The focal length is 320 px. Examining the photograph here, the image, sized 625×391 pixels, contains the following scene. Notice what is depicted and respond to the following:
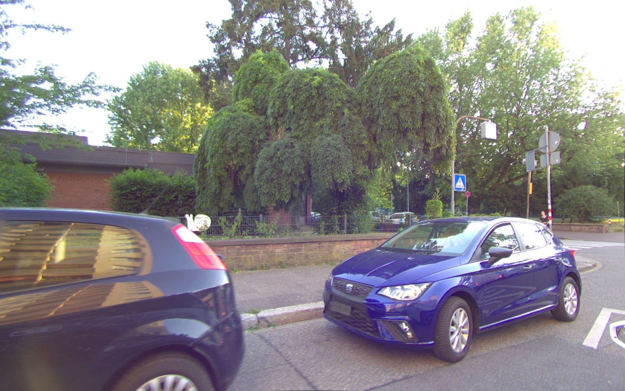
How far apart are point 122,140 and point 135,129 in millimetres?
3480

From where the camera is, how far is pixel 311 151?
8291mm

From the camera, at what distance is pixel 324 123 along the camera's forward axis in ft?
27.6

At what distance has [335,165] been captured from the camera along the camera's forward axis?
7.90m

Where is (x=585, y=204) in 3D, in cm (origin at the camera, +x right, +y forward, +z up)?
(1943, 2302, -47)

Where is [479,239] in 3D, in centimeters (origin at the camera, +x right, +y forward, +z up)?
(195, 379, -48)

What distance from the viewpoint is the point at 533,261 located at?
4119 mm

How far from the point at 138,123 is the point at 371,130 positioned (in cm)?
4375

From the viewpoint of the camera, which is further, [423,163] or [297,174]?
[423,163]

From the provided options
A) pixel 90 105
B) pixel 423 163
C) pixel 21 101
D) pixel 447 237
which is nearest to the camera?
pixel 447 237

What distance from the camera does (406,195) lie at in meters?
37.0

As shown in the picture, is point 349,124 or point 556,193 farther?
point 556,193

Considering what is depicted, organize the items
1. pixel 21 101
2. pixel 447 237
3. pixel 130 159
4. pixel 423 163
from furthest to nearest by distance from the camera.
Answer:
pixel 423 163 → pixel 130 159 → pixel 21 101 → pixel 447 237

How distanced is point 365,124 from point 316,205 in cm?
371

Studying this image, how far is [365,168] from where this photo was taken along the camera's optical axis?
446 inches

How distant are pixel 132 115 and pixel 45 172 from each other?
3117 centimetres

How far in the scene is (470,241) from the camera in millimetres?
3713

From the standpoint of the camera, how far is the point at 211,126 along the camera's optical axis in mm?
9452

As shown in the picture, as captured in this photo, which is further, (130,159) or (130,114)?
(130,114)

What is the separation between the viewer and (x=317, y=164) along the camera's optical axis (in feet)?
26.2

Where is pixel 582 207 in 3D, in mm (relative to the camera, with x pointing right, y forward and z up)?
(19955, 23923, -685)

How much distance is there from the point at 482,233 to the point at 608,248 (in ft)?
44.7

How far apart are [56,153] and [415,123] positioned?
14.2 m
